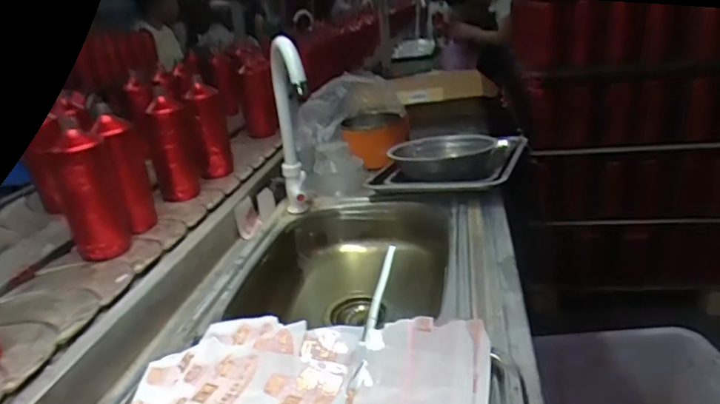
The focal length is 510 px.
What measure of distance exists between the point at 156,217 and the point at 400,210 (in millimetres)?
433

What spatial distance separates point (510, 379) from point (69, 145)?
664 millimetres

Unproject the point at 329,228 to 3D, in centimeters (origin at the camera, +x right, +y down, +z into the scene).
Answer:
(-6.1, 5.2, 101.3)

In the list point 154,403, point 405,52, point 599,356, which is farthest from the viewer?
point 405,52

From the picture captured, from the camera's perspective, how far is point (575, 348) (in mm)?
1140

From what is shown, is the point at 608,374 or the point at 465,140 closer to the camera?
the point at 465,140

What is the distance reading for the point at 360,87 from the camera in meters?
1.174

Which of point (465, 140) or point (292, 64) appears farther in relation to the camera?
point (465, 140)

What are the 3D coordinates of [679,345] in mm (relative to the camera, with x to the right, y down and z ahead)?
(703, 317, 1130)

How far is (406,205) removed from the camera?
920 millimetres

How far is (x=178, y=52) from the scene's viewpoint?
8.838ft

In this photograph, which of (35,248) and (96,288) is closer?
(96,288)

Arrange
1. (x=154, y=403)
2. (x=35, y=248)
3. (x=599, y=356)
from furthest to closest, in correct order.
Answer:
1. (x=599, y=356)
2. (x=35, y=248)
3. (x=154, y=403)

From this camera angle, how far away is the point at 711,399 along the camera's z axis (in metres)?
1.072

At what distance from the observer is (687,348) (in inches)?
44.42

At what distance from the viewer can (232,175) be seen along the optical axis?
1070 millimetres

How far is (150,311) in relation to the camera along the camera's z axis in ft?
2.168

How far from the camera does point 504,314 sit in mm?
572

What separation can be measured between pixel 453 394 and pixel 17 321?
555 millimetres

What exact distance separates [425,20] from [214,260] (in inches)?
86.51

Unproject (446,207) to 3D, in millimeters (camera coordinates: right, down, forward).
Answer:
(148, 10, 883)

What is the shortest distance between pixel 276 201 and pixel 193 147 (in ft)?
0.748

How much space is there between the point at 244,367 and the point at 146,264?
29.3 cm
